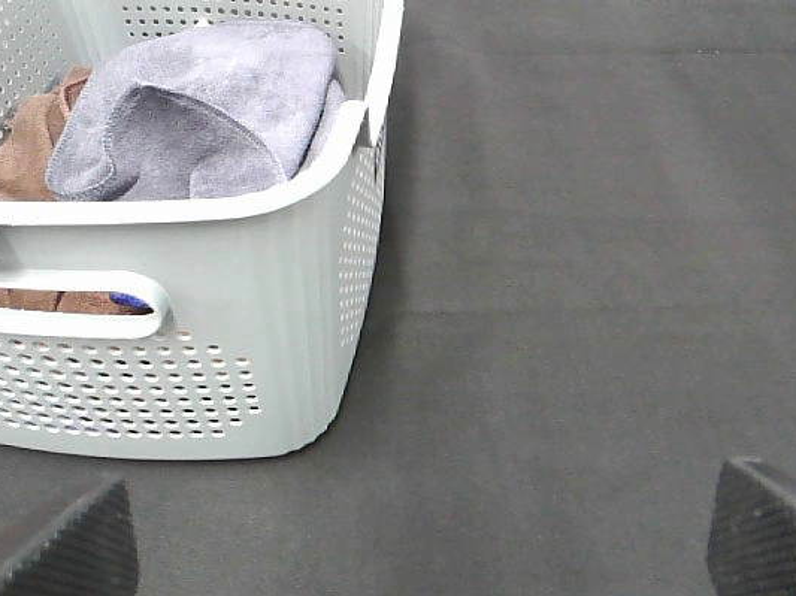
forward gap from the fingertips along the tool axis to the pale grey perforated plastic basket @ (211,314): 17.6 centimeters
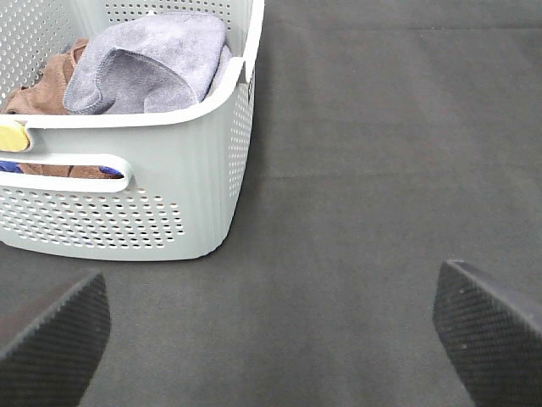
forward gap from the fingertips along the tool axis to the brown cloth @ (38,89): 36.3 centimeters
